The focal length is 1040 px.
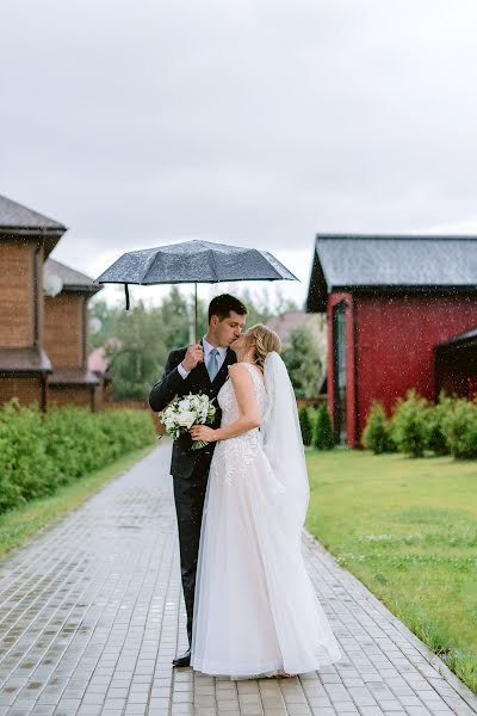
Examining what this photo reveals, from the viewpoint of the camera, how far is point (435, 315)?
33125mm

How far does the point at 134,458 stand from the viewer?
33156 mm

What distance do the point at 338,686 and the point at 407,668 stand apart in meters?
0.54

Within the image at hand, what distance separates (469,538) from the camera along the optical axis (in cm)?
1160

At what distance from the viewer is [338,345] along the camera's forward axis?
36656mm

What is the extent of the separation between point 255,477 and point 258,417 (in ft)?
1.21

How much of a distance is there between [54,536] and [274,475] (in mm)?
6946

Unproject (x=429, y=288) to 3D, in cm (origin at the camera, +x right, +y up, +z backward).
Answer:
(604, 220, -3275)

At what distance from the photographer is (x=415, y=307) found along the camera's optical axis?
33.1m

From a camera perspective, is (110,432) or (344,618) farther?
(110,432)

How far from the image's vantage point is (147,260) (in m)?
6.43

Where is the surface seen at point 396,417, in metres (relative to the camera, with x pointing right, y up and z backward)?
(4.21, -1.57, -27.66)

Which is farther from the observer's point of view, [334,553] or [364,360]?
[364,360]

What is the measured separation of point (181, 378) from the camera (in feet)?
20.6

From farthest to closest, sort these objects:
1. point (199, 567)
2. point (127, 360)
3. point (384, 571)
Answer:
point (127, 360) > point (384, 571) > point (199, 567)

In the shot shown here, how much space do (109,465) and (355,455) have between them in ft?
23.3

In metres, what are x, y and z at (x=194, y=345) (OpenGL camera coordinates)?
(-0.26, 0.07, -6.16)

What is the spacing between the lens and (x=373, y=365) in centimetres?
3278

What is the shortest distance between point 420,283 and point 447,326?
1658 mm

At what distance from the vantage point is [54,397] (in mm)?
36656

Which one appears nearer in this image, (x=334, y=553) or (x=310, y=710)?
(x=310, y=710)

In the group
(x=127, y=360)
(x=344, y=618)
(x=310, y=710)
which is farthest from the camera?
(x=127, y=360)

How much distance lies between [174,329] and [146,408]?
56.7 ft
